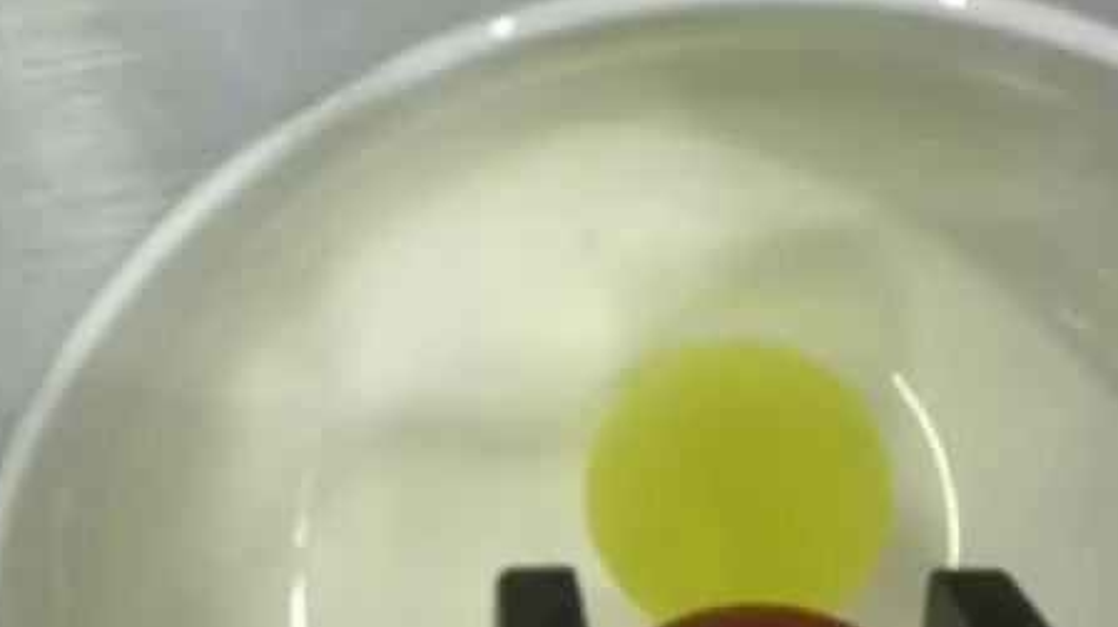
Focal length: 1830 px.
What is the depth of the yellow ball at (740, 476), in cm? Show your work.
Physical size ≈ 4.2 cm
Endpoints: (585, 483), (891, 470)
Size in pixels = √((891 − 585)² + (483 − 470)²) = 306 px
Depth = focal length × physical size ÷ size in pixels = 1830 × 4.2 ÷ 306 = 25.1 cm
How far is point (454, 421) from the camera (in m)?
0.266
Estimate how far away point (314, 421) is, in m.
0.263
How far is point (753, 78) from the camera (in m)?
0.217
